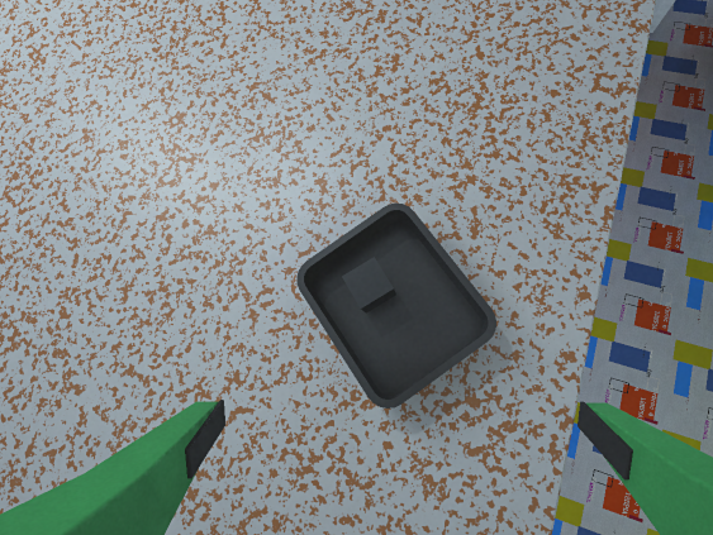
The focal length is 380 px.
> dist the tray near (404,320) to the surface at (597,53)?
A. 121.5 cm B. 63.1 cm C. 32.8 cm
C
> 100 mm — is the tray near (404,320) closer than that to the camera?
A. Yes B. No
B
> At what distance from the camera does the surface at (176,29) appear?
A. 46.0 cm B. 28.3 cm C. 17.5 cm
A
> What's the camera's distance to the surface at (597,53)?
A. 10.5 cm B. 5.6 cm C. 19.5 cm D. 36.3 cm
D
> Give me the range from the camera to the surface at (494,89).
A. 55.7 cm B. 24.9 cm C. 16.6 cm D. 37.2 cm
D
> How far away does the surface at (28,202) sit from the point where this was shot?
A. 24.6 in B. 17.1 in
B
